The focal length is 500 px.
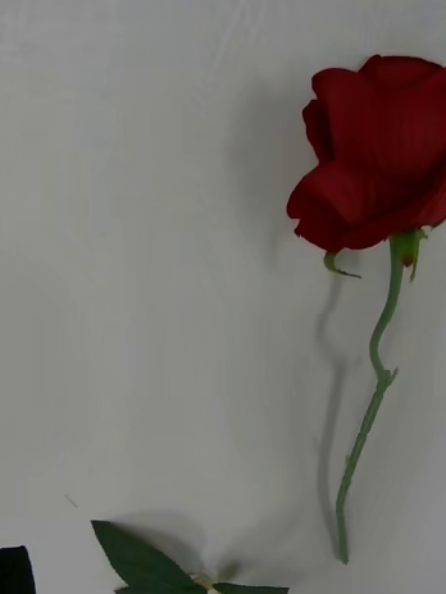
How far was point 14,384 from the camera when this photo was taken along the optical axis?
25.5 centimetres

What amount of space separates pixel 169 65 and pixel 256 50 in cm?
3.6

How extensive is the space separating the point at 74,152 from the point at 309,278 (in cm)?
12.1

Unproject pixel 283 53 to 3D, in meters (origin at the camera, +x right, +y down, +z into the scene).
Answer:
(0.025, -0.100, 0.207)

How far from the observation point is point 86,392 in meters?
0.261

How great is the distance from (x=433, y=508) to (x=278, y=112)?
276mm

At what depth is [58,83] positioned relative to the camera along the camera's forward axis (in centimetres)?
20.4

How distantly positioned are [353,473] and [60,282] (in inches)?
8.05

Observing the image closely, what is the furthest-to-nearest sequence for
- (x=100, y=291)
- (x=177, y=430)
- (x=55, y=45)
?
(x=177, y=430), (x=100, y=291), (x=55, y=45)

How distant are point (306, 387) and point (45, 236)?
154mm

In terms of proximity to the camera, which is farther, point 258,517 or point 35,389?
point 258,517

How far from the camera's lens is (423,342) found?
0.271 m

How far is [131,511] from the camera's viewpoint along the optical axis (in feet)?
0.978

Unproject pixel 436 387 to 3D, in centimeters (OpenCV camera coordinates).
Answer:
(12.4, 5.3, 28.4)

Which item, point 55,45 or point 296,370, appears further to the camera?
point 296,370

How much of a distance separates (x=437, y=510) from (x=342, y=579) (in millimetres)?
85

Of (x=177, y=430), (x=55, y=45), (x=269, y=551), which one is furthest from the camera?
(x=269, y=551)

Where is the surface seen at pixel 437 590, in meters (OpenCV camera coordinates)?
(0.164, 0.225, 0.364)

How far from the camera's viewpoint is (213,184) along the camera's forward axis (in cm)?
22.5

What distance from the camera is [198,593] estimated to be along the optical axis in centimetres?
32.5

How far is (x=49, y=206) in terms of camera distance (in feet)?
0.730

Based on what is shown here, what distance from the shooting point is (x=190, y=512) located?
30.4 cm

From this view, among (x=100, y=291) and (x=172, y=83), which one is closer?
(x=172, y=83)
